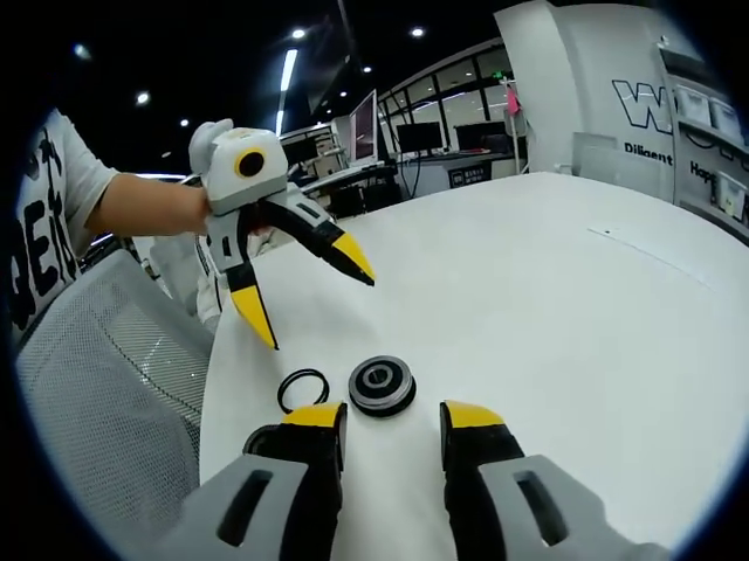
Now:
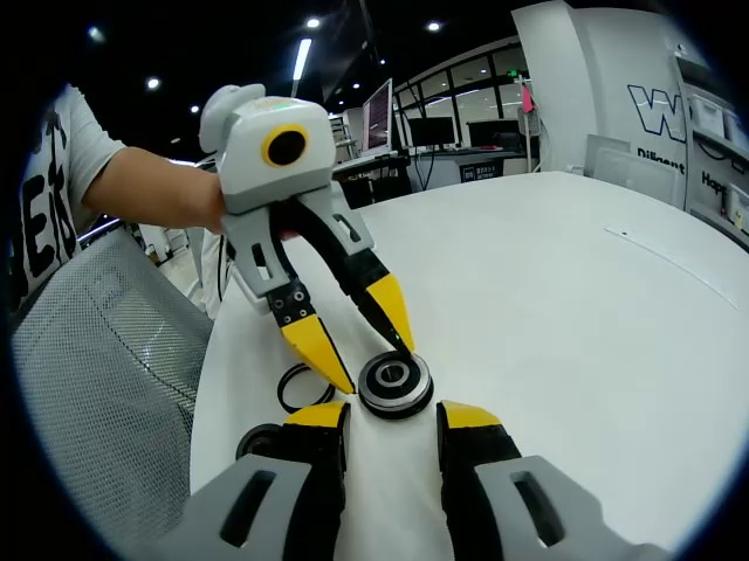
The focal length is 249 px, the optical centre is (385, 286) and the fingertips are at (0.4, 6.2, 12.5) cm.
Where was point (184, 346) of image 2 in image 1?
[184, 356]
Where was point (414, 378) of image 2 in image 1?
[397, 379]
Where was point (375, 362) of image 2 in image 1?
[363, 367]
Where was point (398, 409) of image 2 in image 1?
[384, 408]
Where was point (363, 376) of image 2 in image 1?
[352, 379]
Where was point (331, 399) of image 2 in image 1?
[327, 400]
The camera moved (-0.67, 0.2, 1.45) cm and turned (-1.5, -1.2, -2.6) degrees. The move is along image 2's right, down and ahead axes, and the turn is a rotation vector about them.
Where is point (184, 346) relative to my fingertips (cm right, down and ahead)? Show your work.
In image 1: (184, 356)
Lens distortion: too large to triangulate
Estimated depth ≈ 20.2 cm
Right of the camera ≈ -22.3 cm
Down from the camera ≈ 6.6 cm
From the fingertips = (right, down, depth) - fingertips = (-22.3, 6.6, 20.2) - (0.4, 6.2, 12.5) = (-22.7, 0.4, 7.7) cm
Would the fingertips close on that exact spot? no
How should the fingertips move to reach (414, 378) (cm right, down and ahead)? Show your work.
In image 1: (397, 379)
Lens distortion: too large to triangulate
Estimated depth ≈ 13.1 cm
Right of the camera ≈ 1.6 cm
Down from the camera ≈ 5.1 cm
From the fingertips = (right, down, depth) - fingertips = (1.6, 5.1, 13.1) - (0.4, 6.2, 12.5) = (1.2, -1.1, 0.6) cm
Would the fingertips close on that exact spot? maybe
